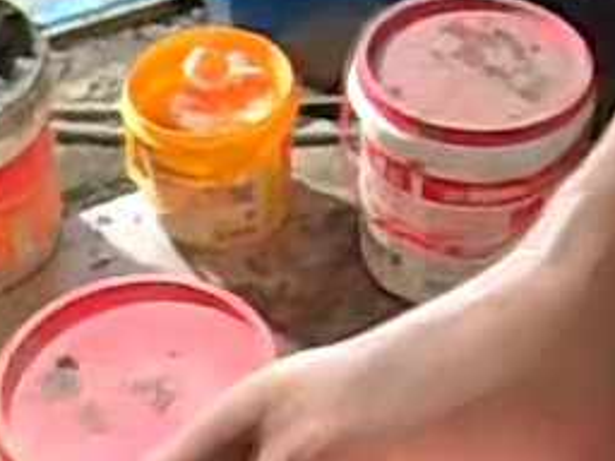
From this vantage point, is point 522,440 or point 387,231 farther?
point 387,231

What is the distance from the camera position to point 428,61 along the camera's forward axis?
74.21 inches

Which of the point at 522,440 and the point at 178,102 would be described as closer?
the point at 522,440

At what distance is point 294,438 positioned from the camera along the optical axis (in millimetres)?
249

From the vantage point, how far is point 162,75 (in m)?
2.127

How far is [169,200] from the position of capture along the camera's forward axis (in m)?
2.022

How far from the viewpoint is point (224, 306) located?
5.230ft

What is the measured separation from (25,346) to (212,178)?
1.750ft

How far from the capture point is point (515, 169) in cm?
182.8

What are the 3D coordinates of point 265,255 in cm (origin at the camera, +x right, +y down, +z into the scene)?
(-6.1, 3.7, 211.0)

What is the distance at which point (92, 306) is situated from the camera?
158.4 cm

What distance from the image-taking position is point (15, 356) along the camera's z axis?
5.061 ft

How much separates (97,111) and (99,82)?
0.099 metres

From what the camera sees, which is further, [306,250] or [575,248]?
[306,250]

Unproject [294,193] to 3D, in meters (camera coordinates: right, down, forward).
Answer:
(-0.019, -0.054, 2.095)

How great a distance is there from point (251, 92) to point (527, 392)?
1.787 m

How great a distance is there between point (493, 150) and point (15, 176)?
26.73 inches

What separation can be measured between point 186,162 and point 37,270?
311mm

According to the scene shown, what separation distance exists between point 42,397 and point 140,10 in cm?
106.5

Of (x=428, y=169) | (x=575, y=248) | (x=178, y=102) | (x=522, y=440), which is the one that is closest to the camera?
(x=522, y=440)

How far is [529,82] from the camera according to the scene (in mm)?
1869

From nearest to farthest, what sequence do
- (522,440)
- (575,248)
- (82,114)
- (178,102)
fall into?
(522,440), (575,248), (178,102), (82,114)

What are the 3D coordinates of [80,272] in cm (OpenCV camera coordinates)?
(-34.3, 6.4, 219.2)
